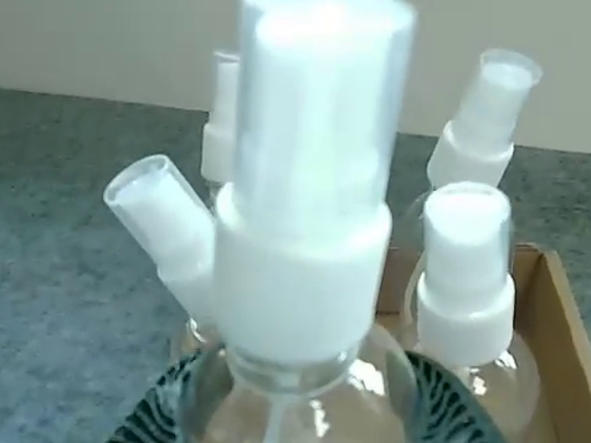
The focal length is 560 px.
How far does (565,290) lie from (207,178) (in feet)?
0.491

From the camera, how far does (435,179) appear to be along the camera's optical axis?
0.175 metres

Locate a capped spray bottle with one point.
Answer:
(308, 238)

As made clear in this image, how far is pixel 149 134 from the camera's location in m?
0.460

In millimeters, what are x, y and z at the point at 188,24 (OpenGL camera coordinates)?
(-82, 151, -444)

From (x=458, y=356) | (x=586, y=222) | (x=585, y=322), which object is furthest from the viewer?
(x=586, y=222)

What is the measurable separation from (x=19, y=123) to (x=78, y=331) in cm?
28.0

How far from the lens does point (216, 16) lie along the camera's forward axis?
1.410 ft

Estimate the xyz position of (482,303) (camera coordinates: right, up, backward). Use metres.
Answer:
(0.041, -0.018, -0.121)

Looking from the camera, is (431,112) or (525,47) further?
(431,112)

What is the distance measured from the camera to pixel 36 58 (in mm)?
535

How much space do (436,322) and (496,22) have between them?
0.918 feet

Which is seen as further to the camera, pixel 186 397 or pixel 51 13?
pixel 51 13

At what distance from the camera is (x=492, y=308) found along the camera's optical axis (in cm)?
12.2

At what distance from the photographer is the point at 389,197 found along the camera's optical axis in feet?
1.180

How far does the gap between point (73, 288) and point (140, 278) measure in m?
0.038

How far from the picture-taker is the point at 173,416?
0.097 m

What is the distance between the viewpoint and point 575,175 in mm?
351
